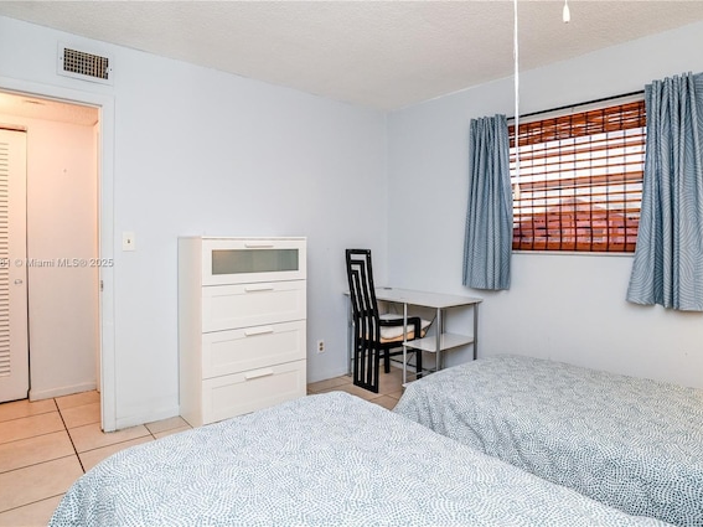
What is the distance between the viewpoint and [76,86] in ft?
8.54

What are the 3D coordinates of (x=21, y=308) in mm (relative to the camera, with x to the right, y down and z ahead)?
(-2436, 329, 3312)

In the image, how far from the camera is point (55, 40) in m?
2.51

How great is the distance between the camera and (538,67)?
310 cm

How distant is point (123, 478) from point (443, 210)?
3096 millimetres

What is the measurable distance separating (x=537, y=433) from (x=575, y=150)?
2.03 m

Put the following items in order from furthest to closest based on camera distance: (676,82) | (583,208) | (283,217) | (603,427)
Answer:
1. (283,217)
2. (583,208)
3. (676,82)
4. (603,427)

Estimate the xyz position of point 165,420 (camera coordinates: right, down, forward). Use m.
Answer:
(-1.22, 1.03, 2.94)

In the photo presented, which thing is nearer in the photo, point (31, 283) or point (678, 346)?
point (678, 346)

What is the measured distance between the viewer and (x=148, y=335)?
2905mm

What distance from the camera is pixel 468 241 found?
11.3 feet

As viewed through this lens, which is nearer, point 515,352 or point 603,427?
point 603,427

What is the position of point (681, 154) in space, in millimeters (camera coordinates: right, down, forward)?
(1778, -588, 2420)

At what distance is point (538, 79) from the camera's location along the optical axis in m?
3.11

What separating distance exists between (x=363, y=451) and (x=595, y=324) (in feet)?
7.17

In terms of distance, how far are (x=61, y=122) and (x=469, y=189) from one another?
3176 mm

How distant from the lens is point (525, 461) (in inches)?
67.4

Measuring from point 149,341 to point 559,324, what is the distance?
273 cm

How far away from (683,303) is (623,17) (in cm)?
156

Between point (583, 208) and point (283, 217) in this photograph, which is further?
point (283, 217)

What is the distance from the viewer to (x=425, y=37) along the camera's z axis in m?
2.63

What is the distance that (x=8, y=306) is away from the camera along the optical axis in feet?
10.7

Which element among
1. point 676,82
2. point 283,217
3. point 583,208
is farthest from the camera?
point 283,217
